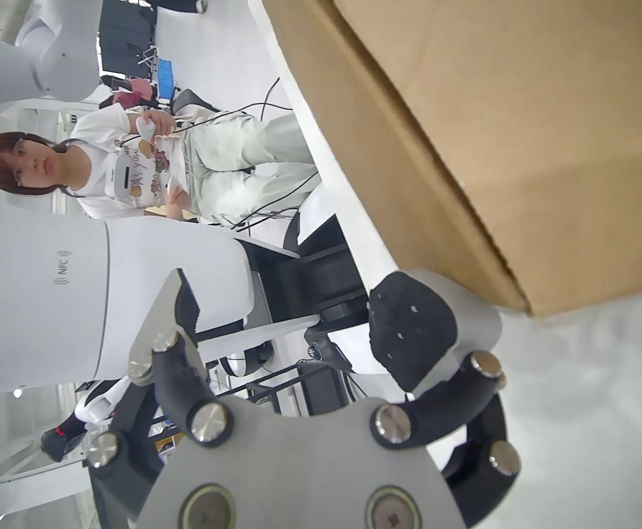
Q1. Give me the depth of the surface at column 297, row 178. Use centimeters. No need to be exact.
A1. That's 77 cm.

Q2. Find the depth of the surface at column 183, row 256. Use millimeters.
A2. 317 mm or so.

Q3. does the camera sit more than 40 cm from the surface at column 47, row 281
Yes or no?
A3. No.

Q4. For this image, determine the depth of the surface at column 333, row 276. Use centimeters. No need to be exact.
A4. Its depth is about 72 cm.

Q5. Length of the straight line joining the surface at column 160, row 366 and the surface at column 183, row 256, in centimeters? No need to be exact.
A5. It's about 29 cm.

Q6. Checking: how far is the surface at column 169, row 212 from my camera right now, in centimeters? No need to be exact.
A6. I'd say 93 cm.

